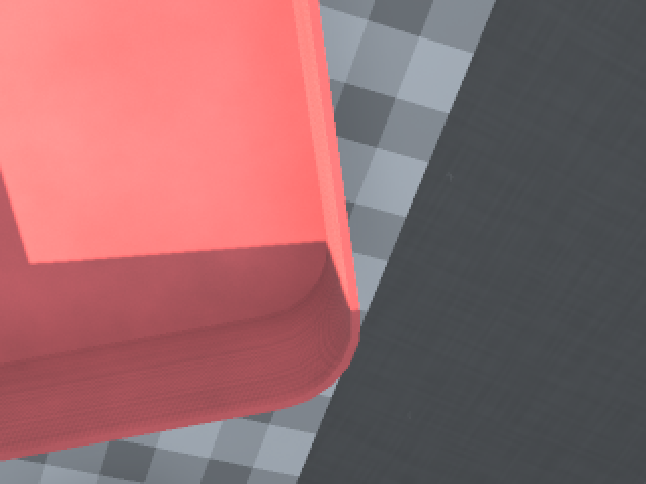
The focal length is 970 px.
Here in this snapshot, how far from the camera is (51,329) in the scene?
45.4 cm

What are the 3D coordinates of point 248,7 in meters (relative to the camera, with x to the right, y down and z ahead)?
(-0.031, -0.097, 0.401)

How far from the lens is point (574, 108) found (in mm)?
447

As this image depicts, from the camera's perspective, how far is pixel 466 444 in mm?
523

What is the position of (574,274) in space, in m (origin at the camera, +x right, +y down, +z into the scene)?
(0.124, 0.016, 0.485)

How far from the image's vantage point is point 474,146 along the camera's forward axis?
1.471 feet

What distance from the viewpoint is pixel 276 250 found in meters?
0.451

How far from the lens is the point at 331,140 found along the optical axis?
354mm

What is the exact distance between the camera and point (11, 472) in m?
0.490

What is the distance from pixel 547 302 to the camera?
0.491 m

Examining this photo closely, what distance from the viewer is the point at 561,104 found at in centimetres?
44.5

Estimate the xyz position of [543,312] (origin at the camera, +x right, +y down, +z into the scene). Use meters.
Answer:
(0.111, 0.036, 0.493)
